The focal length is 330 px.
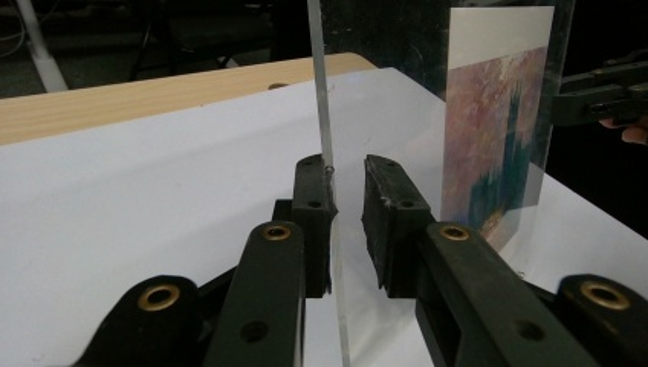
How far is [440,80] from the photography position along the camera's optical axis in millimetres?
138

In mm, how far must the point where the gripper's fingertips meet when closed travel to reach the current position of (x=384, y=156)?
21

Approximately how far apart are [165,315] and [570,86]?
310 millimetres

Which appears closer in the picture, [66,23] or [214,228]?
[214,228]

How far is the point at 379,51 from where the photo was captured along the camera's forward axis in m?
0.10

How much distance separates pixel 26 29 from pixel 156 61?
43.6cm

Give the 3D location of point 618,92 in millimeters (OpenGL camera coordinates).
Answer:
(206, 64, -231)

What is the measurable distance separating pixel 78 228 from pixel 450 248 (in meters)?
0.29

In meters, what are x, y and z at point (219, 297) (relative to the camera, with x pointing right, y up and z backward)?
(-0.022, -0.024, -0.069)

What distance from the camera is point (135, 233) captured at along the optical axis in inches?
10.73

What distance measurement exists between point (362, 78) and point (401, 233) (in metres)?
0.05

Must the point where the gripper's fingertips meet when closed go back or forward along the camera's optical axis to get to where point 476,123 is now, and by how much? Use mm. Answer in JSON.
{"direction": "forward", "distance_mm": 64}

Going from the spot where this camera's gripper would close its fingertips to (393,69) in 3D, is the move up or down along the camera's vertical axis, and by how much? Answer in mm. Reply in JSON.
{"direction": "up", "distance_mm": 44}

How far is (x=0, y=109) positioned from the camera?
34.7cm

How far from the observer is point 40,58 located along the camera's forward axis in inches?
50.90

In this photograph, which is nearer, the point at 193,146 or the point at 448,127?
the point at 448,127

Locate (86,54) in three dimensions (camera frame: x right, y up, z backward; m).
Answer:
(-1.055, 0.575, -1.458)

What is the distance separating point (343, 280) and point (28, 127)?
39.6 centimetres

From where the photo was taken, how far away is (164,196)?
0.30 metres

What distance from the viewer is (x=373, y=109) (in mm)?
103

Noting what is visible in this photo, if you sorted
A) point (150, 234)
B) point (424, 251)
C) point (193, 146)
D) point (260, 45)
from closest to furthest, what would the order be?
point (424, 251)
point (150, 234)
point (193, 146)
point (260, 45)

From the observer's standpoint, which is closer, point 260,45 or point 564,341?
point 564,341

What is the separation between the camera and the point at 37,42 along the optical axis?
1258 mm

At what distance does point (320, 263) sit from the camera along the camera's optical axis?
88mm

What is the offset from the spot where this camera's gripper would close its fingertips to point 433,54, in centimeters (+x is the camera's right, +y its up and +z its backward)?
(3.2, 5.7, -1.2)

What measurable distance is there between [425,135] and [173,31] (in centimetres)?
106.3

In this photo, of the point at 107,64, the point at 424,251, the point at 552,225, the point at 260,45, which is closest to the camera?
the point at 424,251
